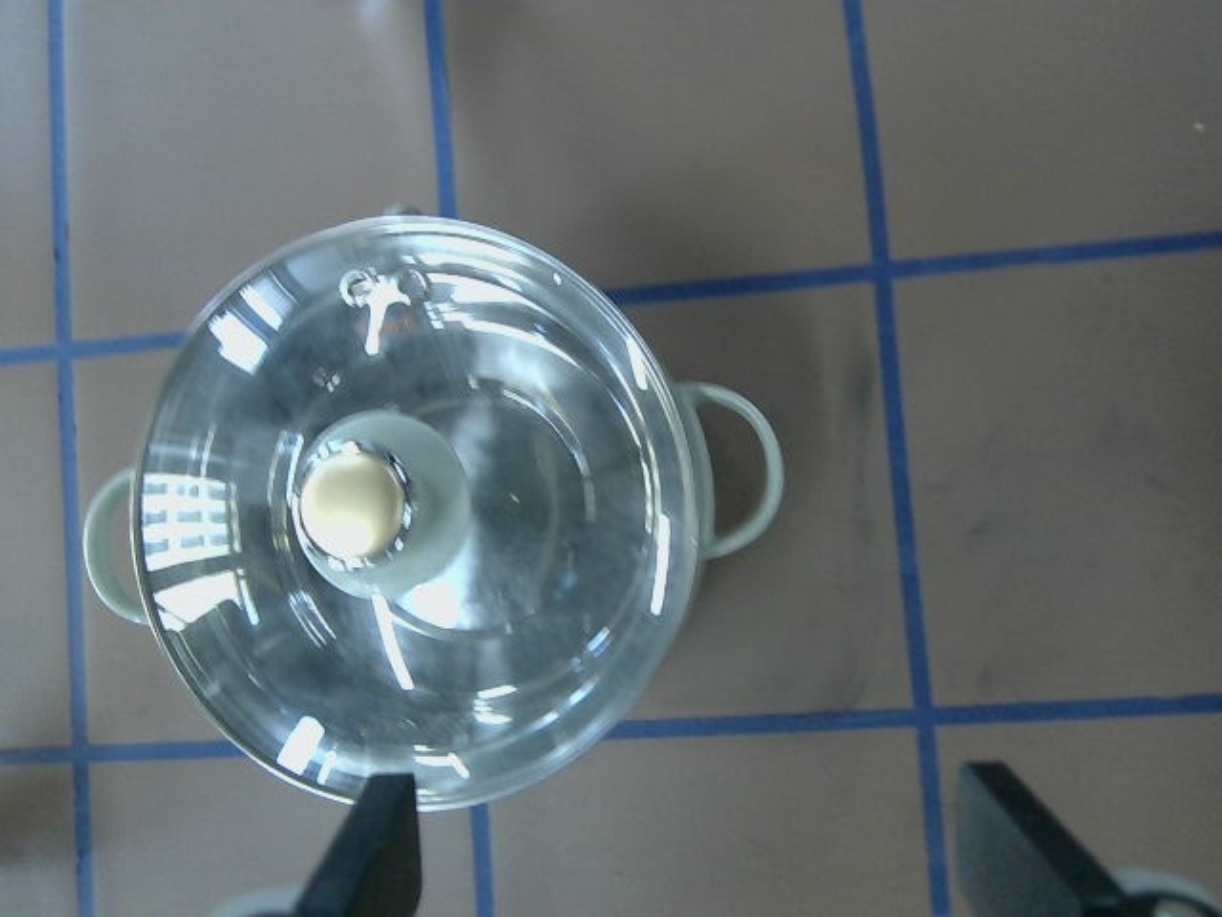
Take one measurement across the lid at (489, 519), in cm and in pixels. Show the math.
True span ≈ 24.5 cm
Edge pixels: (140, 480), (696, 543)
Span in pixels = sqrt((696 - 140)^2 + (543 - 480)^2) = 560 px
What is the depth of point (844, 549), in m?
0.48
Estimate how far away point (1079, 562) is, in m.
0.47
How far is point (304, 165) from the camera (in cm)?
52.4
